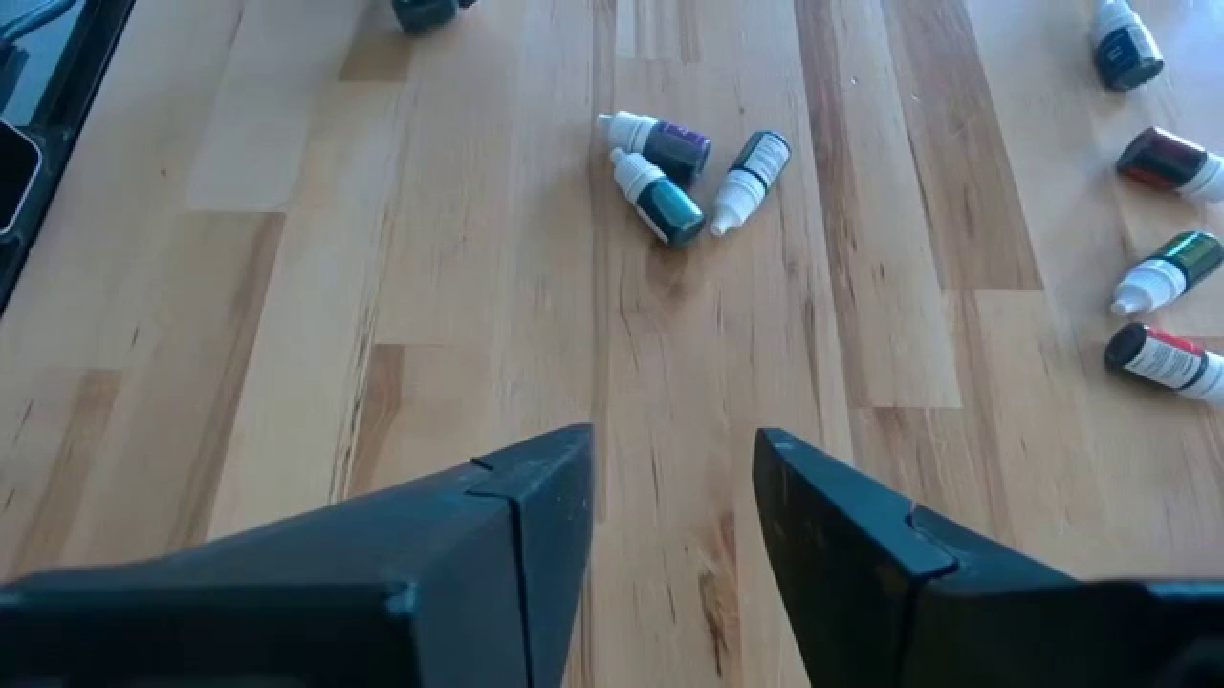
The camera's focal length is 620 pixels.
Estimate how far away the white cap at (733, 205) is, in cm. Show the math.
True size ≈ 2.8 cm
Opposite edges: (717, 233), (752, 174)
Size in the image = √((752 - 717)² + (233 - 174)²) = 69 px
Depth = focal length · true size / size in the image = 620 · 2.8 / 69 = 25.2 cm
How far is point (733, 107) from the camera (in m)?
0.280
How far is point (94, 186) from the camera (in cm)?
25.1
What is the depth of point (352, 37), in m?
0.287
